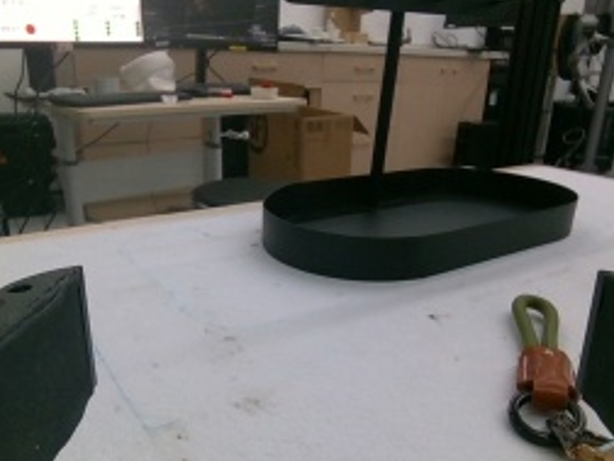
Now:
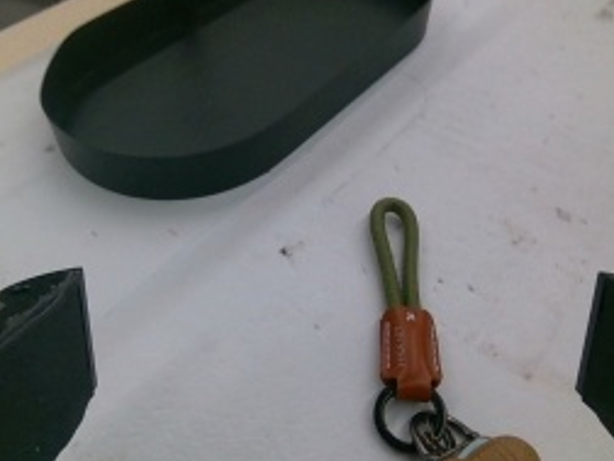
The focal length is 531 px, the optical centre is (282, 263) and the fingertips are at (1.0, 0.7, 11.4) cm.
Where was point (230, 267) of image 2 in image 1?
[384, 317]
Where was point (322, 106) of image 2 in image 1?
[475, 244]
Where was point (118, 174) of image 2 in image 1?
[306, 249]
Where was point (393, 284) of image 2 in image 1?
[532, 338]
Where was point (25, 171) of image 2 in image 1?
[234, 252]
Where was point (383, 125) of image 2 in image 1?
[528, 271]
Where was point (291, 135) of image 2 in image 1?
[445, 259]
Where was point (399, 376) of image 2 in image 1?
[536, 380]
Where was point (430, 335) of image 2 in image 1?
[568, 366]
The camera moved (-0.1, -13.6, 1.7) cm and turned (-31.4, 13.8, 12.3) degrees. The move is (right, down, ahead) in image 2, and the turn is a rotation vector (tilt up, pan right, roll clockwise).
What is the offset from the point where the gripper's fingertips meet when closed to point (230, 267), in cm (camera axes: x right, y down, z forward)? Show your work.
In image 1: (384, 317)
Lens distortion: small
Corrected for the turn = (384, 317) rotated by (31.4, -13.8, -12.3) degrees = (232, 0)
Disparity in y = 0 - 267 = -267 px
Pixels from centre = 0 - 263 = -263 px
Depth = (focal length · move down - pixels from centre · move ahead) / disparity = (531 · (-13.6) - (-263) · 1.7) / (-267) = (-7221.6 - (-447.1)) / (-267) = -6774.5 / (-267) = 25.4 cm
Right of the camera = (x - centre x) · depth / focal length = (230 - 282) · 25.4 / 531 = -2.5 cm
Down from the camera = (y - centre y) · depth / focal length = (267 - 263) · 25.4 / 531 = 0.2 cm
From the fingertips = (right, down, depth) - fingertips = (-2.5, 0.2, 25.4) - (1.0, 0.7, 11.4) = (-3.5, -0.5, 14.0) cm
Between the fingers? no
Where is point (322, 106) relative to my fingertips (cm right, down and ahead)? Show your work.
In image 1: (475, 244)
Lens distortion: small
Corrected for the turn = (475, 244) rotated by (31.4, -13.8, -12.3) degrees = (318, -112)
Disparity in y = -112 - 106 = -218 px
Pixels from centre = -112 - 263 = -375 px
Depth = (focal length · move down - pixels from centre · move ahead) / disparity = (531 · (-13.6) - (-375) · 1.7) / (-218) = (-7221.6 - (-637.5)) / (-218) = -6584.1 / (-218) = 30.2 cm
Right of the camera = (x - centre x) · depth / focal length = (322 - 282) · 30.2 / 531 = 2.3 cm
Down from the camera = (y - centre y) · depth / focal length = (106 - 263) · 30.2 / 531 = -8.9 cm
From the fingertips = (right, down, depth) - fingertips = (2.3, -8.9, 30.2) - (1.0, 0.7, 11.4) = (1.3, -9.6, 18.8) cm
Between the fingers? no
